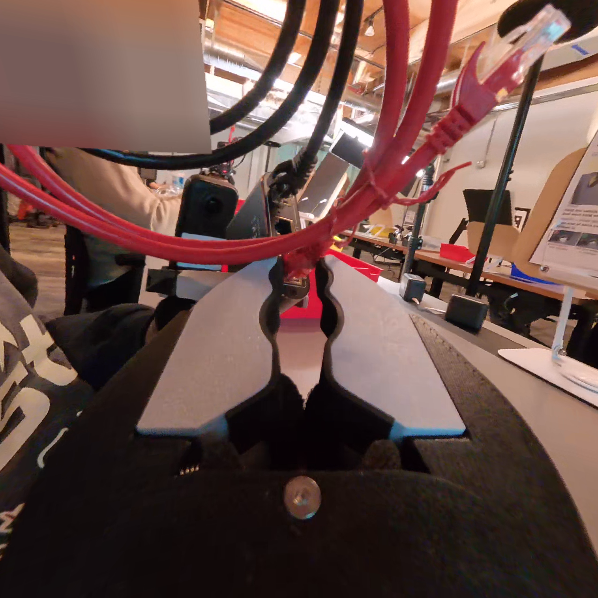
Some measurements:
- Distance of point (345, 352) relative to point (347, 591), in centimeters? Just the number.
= 4.6
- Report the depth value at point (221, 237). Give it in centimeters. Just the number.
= 28.0
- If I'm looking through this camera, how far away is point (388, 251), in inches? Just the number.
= 109.3
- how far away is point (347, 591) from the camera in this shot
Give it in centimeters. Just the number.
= 4.4
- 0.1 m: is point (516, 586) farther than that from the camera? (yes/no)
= No.
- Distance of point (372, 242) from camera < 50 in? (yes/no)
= No.
